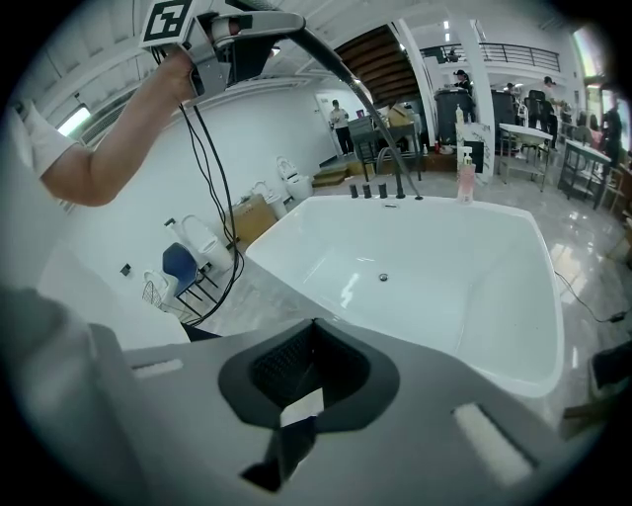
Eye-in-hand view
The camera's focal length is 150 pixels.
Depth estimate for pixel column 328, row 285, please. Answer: roughly 42.5 in
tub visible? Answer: yes
